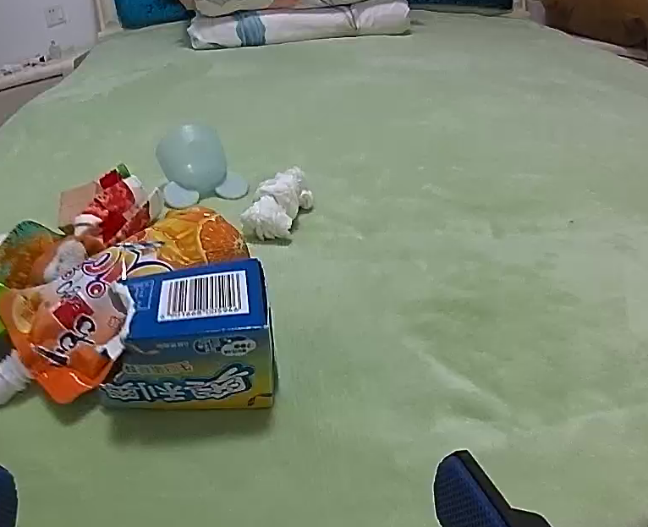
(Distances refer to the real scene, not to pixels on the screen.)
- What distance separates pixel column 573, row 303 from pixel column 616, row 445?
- 4.2 in
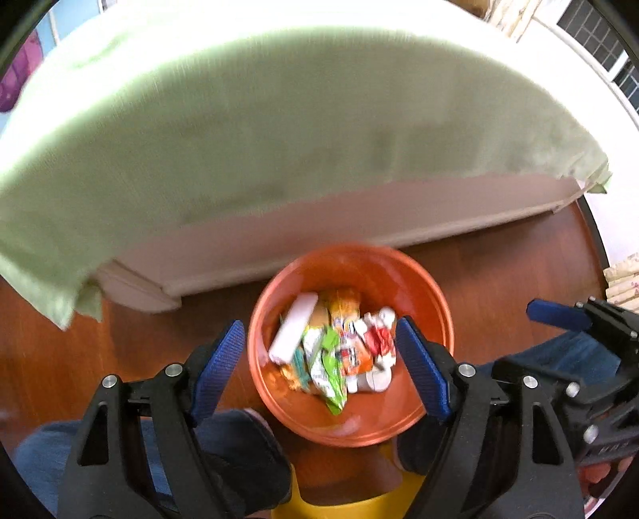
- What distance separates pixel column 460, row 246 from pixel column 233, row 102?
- 27.1 in
